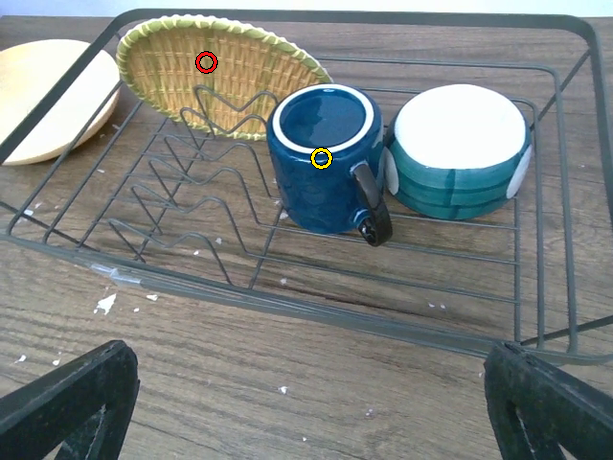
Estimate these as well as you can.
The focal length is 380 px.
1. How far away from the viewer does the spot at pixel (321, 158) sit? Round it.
25 centimeters
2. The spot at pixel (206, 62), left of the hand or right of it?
Left
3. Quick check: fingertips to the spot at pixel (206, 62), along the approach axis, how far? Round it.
25 centimeters
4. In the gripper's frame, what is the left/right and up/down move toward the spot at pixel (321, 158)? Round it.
1 centimeter right, 1 centimeter up
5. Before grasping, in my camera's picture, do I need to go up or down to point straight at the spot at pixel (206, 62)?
Up
